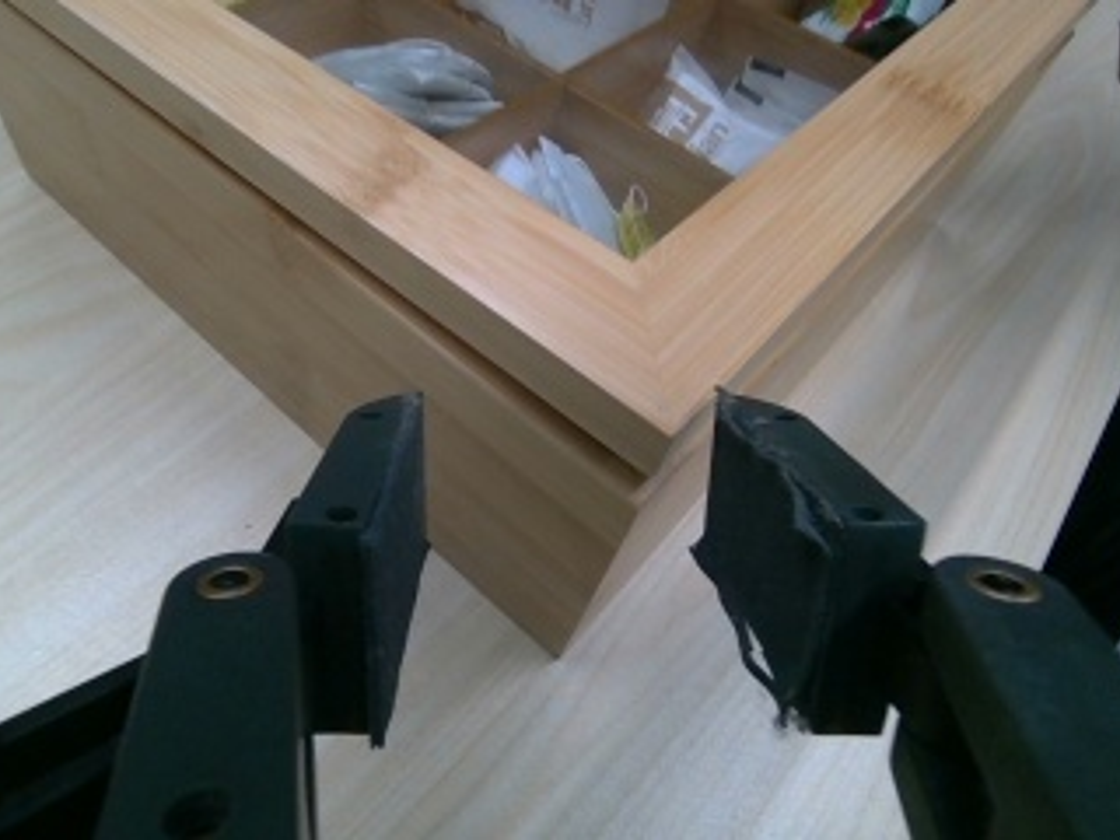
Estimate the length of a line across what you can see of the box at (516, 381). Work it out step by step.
Actual span ~ 13.5 cm
Edge pixels: (516, 54), (516, 621)
Span in the image = 621 - 54 = 567 px
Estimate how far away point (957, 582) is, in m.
0.07
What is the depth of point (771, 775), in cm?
16.6
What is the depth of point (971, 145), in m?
0.18
